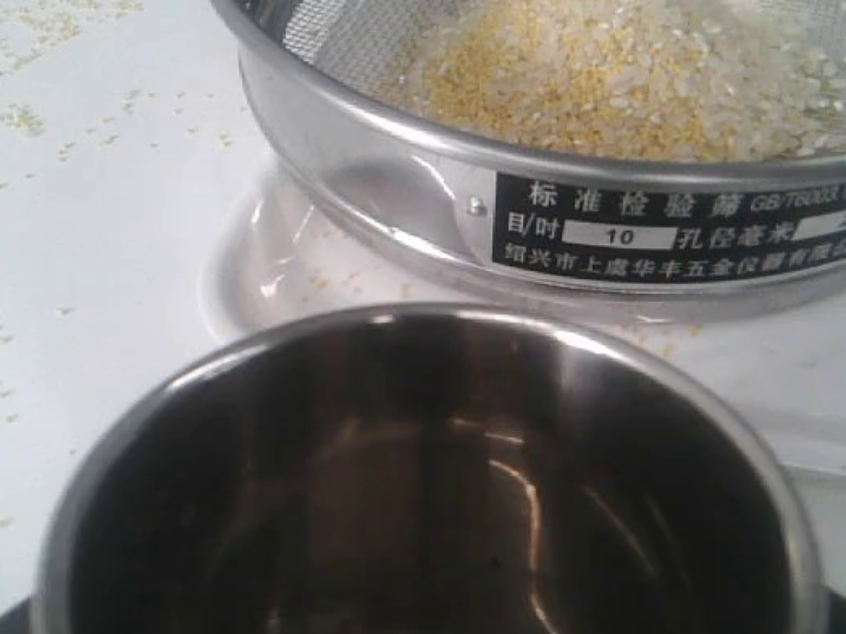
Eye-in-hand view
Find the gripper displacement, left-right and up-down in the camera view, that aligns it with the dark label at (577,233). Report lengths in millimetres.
28 mm to the right, 40 mm up
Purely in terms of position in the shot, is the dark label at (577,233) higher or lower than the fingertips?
Higher
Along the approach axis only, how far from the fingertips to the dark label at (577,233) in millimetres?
About 47 mm
